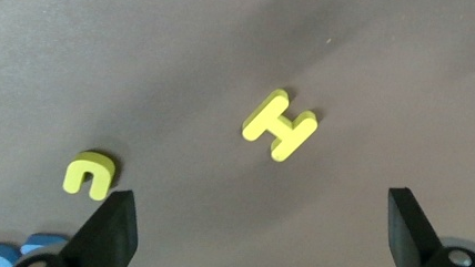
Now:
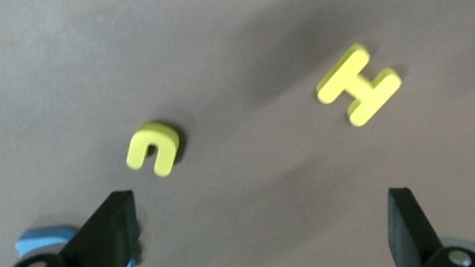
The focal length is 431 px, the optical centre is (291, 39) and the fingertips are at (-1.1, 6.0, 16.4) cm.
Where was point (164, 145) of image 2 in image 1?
[99, 173]
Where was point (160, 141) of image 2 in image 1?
[96, 169]
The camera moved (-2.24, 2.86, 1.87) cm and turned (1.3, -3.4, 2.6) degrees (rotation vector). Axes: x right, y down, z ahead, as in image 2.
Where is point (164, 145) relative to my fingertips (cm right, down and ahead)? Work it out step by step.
Same point in image 1: (99, 173)
Lens distortion: small
With the camera's turn undone = (99, 173) rotated by (-1.3, 3.4, -2.6) degrees = (134, 188)
Disparity in y = 188 - 145 = 43 px
Pixels from centre = 188 - 39 = 149 px
Depth = (focal length × move down - pixels from centre × move ahead) / disparity = (431 × 2.86 - 149 × 1.87) / 43 = (1232.66 - 278.63) / 43 = 954.03 / 43 = 22.2 cm
Right of the camera = (x - centre x) × depth / focal length = (164 - 291) × 22.2 / 431 = -6.5 cm
Down from the camera = (y - centre y) × depth / focal length = (145 - 39) × 22.2 / 431 = 5.5 cm
Offset = (right, down, depth) - fingertips = (-6.5, 5.5, 22.2) - (-1.1, 6.0, 16.4) = (-5.4, -0.5, 5.8) cm
Is that point where the fingertips would close? no
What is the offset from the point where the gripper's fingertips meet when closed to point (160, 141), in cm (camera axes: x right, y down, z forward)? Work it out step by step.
Same point in image 1: (96, 169)
Lens distortion: small
With the camera's turn undone = (96, 169) rotated by (-1.3, 3.4, -2.6) degrees = (131, 184)
Disparity in y = 184 - 141 = 43 px
Pixels from centre = 184 - 39 = 145 px
Depth = (focal length × move down - pixels from centre × move ahead) / disparity = (431 × 2.86 - 145 × 1.87) / 43 = (1232.66 - 271.15) / 43 = 961.51 / 43 = 22.4 cm
Right of the camera = (x - centre x) × depth / focal length = (160 - 291) × 22.4 / 431 = -6.8 cm
Down from the camera = (y - centre y) × depth / focal length = (141 - 39) × 22.4 / 431 = 5.3 cm
Offset = (right, down, depth) - fingertips = (-6.8, 5.3, 22.4) - (-1.1, 6.0, 16.4) = (-5.7, -0.7, 6.0) cm
Is that point where the fingertips would close? no
